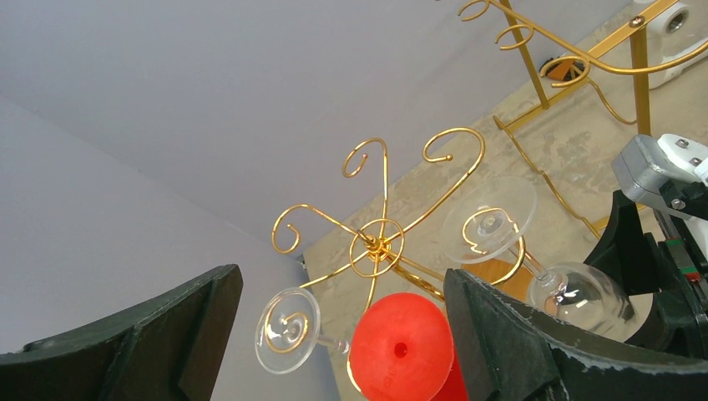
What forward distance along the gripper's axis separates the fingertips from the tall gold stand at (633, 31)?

0.193 m more.

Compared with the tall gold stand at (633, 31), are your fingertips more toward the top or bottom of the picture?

The fingertips are nearer the bottom of the picture than the tall gold stand at (633, 31).

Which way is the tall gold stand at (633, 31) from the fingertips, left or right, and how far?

0.214 m to the right or so.

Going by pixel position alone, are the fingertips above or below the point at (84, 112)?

In the camera image, the fingertips are below the point at (84, 112).

